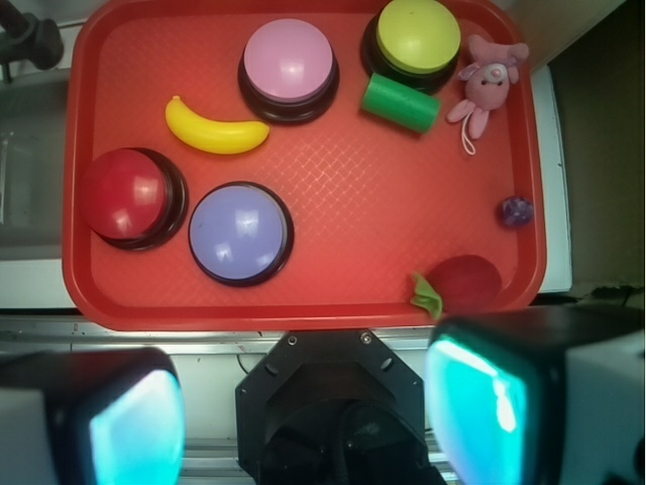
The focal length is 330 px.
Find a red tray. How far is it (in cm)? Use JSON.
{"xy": [343, 182], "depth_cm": 28.9}
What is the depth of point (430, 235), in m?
0.29
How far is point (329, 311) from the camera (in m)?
0.28
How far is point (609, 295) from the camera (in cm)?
26.4
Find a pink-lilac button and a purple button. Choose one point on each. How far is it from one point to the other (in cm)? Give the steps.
Pink-lilac button: at (289, 62), depth ≈ 26.1 cm
Purple button: at (240, 230), depth ≈ 24.7 cm
Gap across the image ≈ 14.0 cm
Depth gap = 26.1 - 24.7 = 1.4 cm
Total distance = sqrt(gap across the image^2 + depth gap^2) = sqrt(14.0^2 + 1.4^2) = 14.1 cm
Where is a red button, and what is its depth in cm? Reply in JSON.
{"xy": [127, 195], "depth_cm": 25.0}
